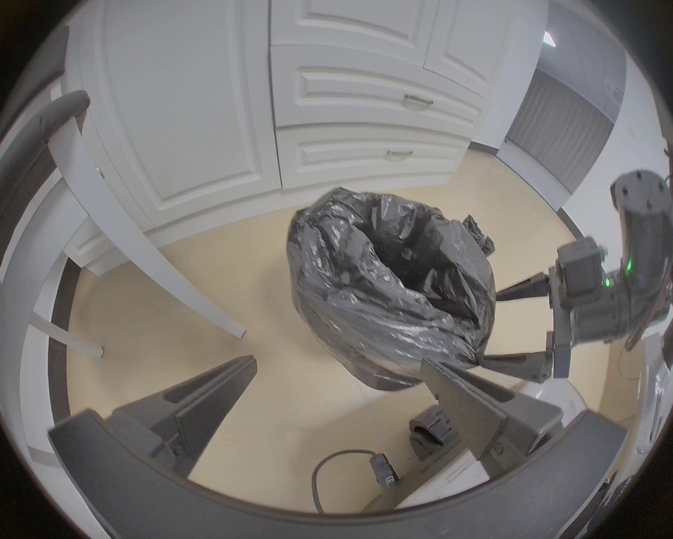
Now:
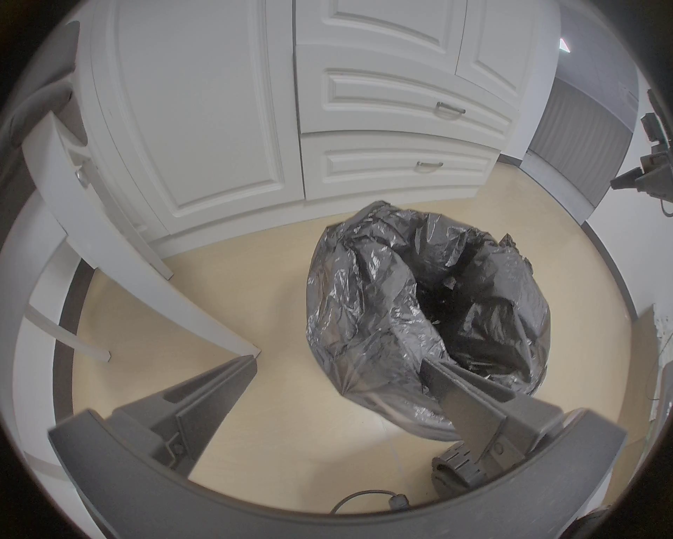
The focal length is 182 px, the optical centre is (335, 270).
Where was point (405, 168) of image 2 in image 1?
[375, 157]
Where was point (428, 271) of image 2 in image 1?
[385, 243]
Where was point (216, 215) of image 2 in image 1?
[199, 207]
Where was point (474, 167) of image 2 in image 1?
[444, 155]
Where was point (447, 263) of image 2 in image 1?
[400, 236]
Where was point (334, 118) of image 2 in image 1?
[306, 112]
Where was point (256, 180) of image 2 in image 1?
[236, 172]
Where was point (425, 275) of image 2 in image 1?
[383, 247]
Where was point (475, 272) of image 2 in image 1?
[427, 243]
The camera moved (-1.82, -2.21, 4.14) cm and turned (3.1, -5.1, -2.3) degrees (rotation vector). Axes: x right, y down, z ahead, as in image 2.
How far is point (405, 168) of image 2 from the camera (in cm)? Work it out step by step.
In image 1: (375, 157)
Lens distortion: too large to triangulate
Depth by eye ≈ 48.6 cm
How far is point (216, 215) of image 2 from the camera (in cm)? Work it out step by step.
In image 1: (199, 207)
Lens distortion: too large to triangulate
Depth by eye ≈ 41.7 cm
